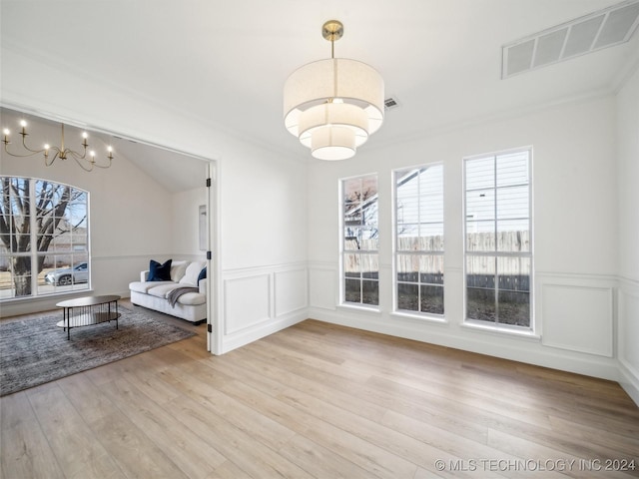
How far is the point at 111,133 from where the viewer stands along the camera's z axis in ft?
7.70

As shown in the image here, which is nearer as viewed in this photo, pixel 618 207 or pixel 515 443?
pixel 515 443

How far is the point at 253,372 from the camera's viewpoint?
2686mm

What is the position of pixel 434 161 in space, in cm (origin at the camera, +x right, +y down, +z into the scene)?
(147, -100, 335)

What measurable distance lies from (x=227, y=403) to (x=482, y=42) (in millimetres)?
3370

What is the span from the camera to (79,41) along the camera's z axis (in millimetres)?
1821

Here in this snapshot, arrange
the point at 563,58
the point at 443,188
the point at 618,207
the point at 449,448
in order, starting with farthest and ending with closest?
the point at 443,188, the point at 618,207, the point at 563,58, the point at 449,448

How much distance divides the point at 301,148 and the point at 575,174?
320 centimetres

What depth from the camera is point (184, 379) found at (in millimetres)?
2555

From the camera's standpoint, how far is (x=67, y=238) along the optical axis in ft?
18.4

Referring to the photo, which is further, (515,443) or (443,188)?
(443,188)

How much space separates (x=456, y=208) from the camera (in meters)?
3.22

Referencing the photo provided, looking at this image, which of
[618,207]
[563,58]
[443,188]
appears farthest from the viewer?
[443,188]

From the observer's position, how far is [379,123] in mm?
1773

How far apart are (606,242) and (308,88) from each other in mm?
3107

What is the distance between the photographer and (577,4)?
1.56 m

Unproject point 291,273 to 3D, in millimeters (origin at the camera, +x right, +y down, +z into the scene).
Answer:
(-456, 553, 4211)

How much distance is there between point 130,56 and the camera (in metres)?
1.98

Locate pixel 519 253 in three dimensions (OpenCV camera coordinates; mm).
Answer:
(2243, 162, 2941)

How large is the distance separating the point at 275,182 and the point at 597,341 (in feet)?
13.3

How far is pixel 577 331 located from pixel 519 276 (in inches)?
26.8

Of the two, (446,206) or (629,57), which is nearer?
(629,57)

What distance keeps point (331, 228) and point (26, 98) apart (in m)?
3.42
